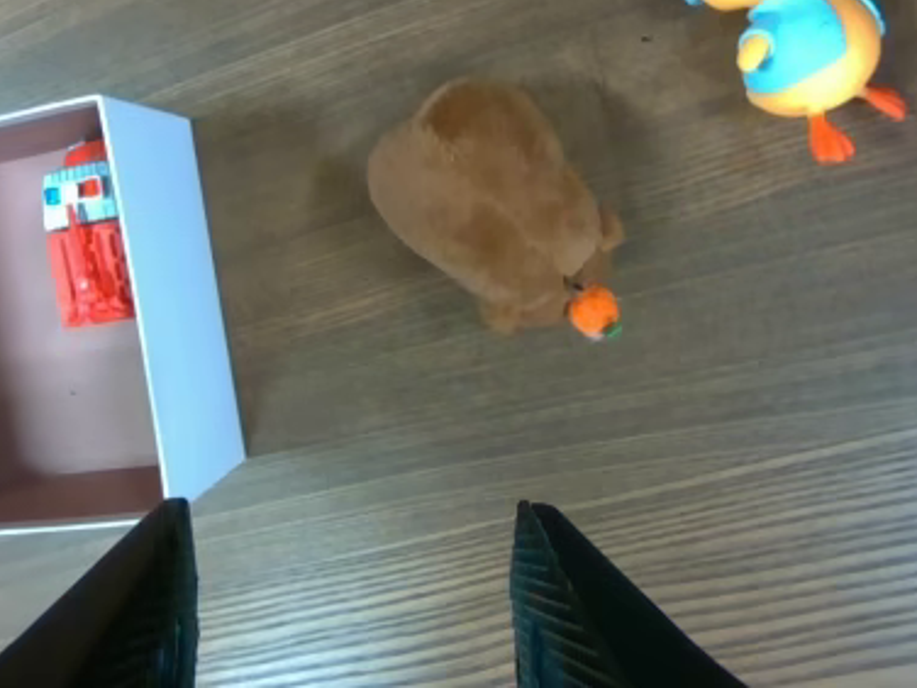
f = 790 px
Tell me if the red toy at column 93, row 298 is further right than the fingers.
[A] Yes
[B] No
[B] No
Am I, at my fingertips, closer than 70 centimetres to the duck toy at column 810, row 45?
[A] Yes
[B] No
[A] Yes
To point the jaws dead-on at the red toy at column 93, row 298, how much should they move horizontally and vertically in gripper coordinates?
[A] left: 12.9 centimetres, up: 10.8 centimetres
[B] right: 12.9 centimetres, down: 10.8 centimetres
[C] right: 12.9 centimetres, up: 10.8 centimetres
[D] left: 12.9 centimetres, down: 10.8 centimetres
[D] left: 12.9 centimetres, down: 10.8 centimetres
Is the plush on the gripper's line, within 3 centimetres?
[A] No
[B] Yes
[A] No
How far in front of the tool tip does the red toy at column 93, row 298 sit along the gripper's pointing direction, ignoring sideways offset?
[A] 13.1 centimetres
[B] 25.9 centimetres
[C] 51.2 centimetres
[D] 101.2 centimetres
[B] 25.9 centimetres
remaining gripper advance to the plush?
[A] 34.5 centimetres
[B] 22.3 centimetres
[B] 22.3 centimetres
